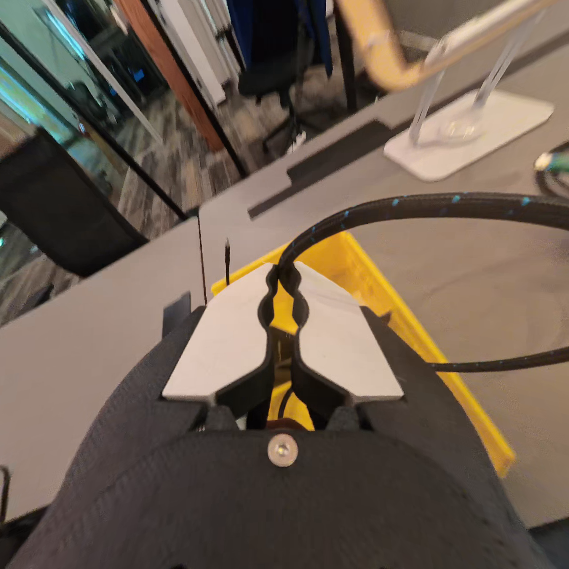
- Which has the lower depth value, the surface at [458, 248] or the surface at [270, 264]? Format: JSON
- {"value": "surface at [270, 264]"}
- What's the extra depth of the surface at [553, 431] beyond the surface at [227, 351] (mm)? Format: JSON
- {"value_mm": 149}
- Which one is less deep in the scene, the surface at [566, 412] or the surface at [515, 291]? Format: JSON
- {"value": "surface at [566, 412]"}
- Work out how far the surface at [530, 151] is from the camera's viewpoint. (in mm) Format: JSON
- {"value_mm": 382}
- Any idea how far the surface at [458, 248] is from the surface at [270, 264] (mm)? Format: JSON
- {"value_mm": 348}
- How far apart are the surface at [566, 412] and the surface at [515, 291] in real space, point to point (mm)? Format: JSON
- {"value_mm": 132}
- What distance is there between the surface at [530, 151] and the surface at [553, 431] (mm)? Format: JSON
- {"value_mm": 410}
